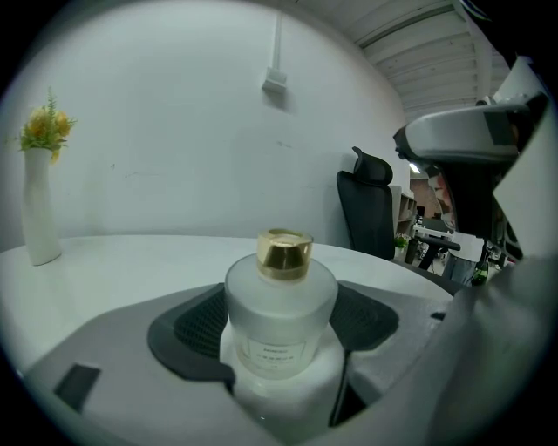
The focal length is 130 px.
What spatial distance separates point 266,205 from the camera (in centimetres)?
46.1

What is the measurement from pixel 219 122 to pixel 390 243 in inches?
39.18

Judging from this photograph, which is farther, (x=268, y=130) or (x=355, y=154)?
(x=355, y=154)

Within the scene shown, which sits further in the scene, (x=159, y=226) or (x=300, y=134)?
(x=300, y=134)

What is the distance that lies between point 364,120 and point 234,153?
880 mm

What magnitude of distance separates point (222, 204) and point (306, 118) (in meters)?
0.49

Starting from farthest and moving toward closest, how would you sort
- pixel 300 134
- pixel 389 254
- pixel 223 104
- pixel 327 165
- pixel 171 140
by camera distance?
pixel 389 254 → pixel 327 165 → pixel 300 134 → pixel 223 104 → pixel 171 140

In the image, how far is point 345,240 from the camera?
2.309 feet

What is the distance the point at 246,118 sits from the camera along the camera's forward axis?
1.216ft

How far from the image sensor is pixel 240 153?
389 mm

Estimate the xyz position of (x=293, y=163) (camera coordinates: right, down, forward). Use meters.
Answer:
(0.060, -0.223, 0.479)

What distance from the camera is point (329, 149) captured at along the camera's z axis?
0.55m

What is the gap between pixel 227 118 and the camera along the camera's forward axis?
0.34 metres

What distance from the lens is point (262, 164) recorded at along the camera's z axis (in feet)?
1.41

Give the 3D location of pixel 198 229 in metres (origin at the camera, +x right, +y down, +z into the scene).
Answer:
(-0.247, 0.026, 0.372)

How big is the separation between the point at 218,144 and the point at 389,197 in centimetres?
92.6

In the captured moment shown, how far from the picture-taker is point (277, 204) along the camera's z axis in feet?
1.57

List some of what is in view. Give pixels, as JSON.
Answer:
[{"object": "small container", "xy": [282, 300]}]
